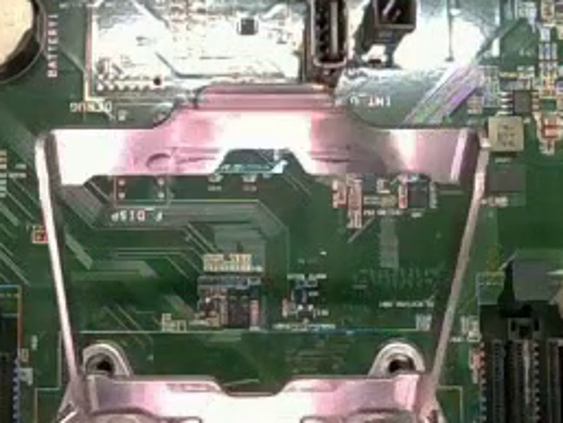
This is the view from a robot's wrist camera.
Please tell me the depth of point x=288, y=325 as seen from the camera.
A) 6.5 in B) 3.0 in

A)

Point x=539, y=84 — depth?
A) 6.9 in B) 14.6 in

A)

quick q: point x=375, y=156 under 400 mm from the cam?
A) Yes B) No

A)

